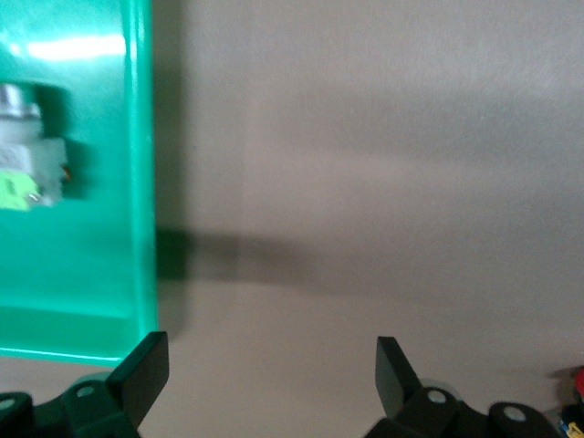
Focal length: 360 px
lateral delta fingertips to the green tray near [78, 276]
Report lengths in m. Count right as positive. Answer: -0.131
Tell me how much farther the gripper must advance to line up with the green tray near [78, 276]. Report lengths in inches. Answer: 2.6
